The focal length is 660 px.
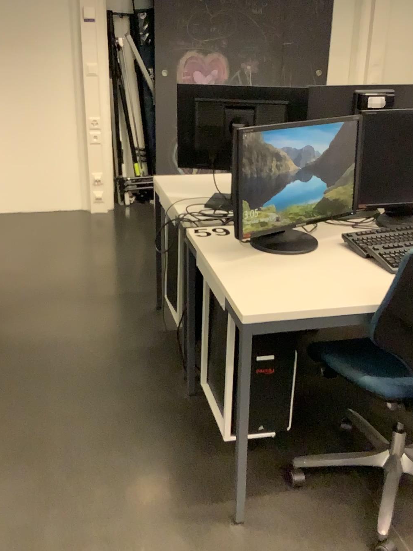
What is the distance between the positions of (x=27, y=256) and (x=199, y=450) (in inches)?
90.1

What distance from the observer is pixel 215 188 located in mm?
3046

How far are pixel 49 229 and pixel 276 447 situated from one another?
2937mm

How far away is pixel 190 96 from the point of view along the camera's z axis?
2.78 metres

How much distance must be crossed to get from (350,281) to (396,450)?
1.82 ft

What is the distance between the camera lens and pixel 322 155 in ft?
7.50

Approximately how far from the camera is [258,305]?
6.21 feet

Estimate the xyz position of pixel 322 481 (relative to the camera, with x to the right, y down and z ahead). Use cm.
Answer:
(40, 71, 228)

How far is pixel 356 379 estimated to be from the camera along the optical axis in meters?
2.04

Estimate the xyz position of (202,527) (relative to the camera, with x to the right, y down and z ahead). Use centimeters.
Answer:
(-1, 78, 206)

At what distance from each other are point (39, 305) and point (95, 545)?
180 cm

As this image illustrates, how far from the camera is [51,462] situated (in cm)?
233

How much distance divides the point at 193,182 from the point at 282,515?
1.57 metres

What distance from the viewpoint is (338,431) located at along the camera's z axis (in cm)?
255

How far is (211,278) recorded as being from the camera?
2092 millimetres

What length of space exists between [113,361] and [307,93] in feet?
4.76

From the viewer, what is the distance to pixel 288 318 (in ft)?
6.09

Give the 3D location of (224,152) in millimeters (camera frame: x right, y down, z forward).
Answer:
(77, -533, 2828)
